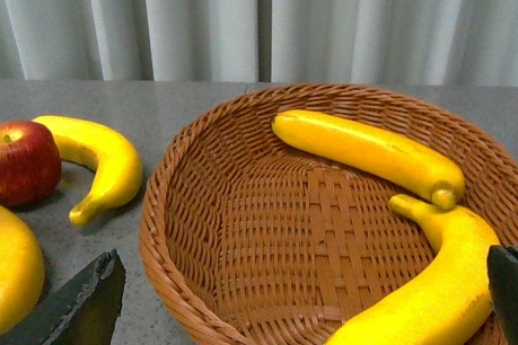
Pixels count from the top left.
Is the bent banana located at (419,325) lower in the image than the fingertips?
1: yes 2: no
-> 1
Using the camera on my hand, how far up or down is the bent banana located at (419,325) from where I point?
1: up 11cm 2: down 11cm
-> 2
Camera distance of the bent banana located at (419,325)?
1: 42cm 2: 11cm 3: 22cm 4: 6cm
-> 3
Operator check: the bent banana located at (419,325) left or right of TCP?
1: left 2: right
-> 2
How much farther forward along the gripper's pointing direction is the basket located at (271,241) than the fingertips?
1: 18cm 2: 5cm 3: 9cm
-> 1
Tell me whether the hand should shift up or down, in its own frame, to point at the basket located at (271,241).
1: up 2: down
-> 2
